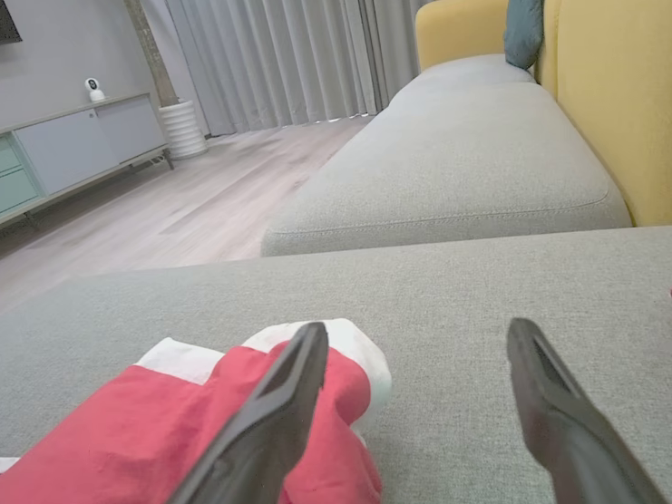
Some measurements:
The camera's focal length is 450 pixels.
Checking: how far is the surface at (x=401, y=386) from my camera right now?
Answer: 10.2 inches
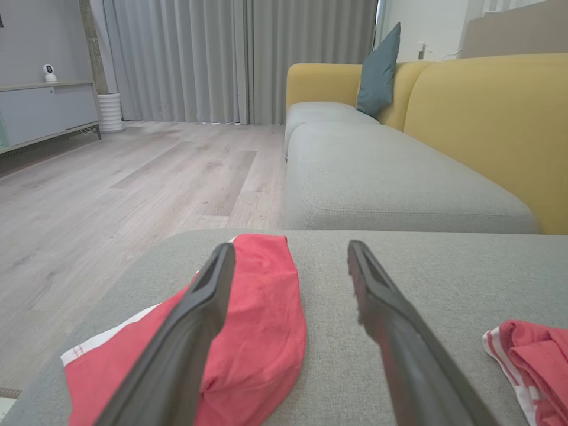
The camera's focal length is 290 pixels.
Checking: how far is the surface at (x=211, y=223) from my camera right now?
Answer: 49.7 inches
